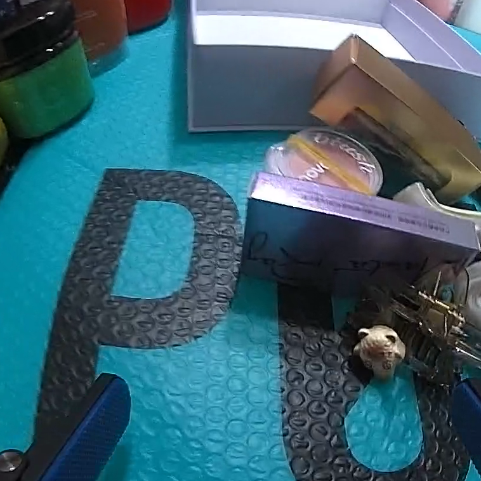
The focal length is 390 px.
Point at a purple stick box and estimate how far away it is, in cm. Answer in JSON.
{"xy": [325, 238], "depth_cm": 14.3}
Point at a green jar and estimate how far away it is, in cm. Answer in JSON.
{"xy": [35, 77], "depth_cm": 17.2}
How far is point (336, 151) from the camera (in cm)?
17.8
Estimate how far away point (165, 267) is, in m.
0.166
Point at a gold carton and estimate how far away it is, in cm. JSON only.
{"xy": [367, 98], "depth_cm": 16.9}
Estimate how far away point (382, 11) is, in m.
0.369
